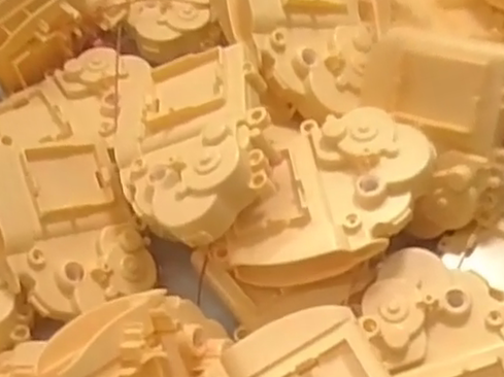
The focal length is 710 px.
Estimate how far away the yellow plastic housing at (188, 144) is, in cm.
32.7
